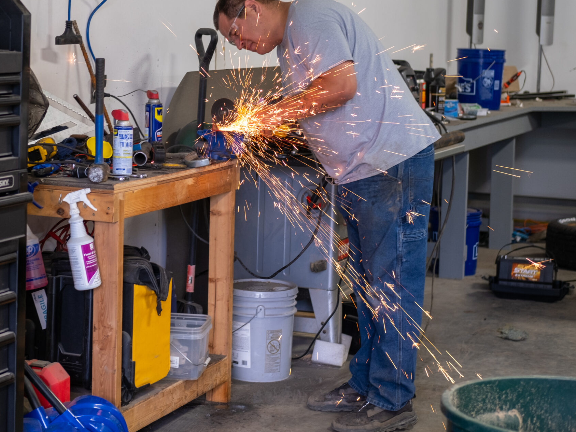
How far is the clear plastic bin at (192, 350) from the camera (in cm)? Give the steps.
Endpoints: (191, 313), (188, 379)
True size ≈ 20.8 cm
Size in the image = √((191 − 188)² + (379 − 313)²) = 66 px
Focal length ≈ 840 px
Distance from the camera = focal length × true size / size in the image = 840 × 20.8 / 66 = 264.7 cm
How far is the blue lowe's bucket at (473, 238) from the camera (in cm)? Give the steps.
Endpoints: (474, 208), (468, 275)
True size ≈ 38.2 cm
Size in the image = √((474 − 468)² + (275 − 208)²) = 67 px
Distance from the camera = focal length × true size / size in the image = 840 × 38.2 / 67 = 478.9 cm
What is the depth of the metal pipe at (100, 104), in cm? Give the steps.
Endpoints: (100, 58), (98, 164)
True size ≈ 29.7 cm
Size in the image = √((100 − 98)² + (164 − 58)²) = 106 px
Distance from the camera = focal length × true size / size in the image = 840 × 29.7 / 106 = 235.4 cm
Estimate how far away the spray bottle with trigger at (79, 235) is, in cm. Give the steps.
Endpoints: (76, 190), (89, 289)
True size ≈ 25.9 cm
Size in the image = √((89 − 76)² + (289 − 190)²) = 100 px
Distance from the camera = focal length × true size / size in the image = 840 × 25.9 / 100 = 217.6 cm
